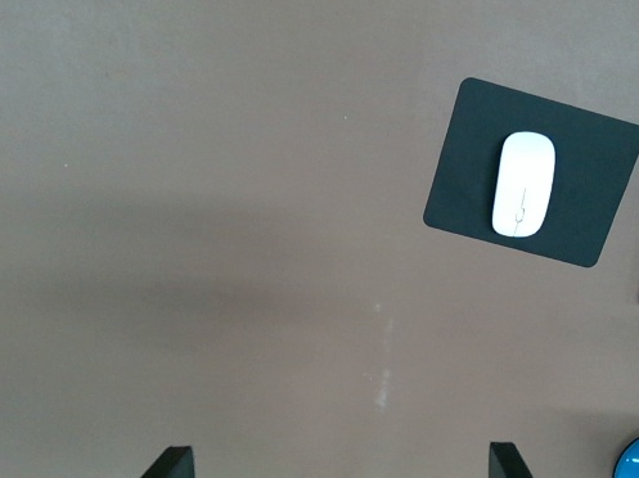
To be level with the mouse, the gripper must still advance 37.0 cm.
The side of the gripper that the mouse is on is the right.
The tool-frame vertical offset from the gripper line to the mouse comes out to 14.4 cm up.
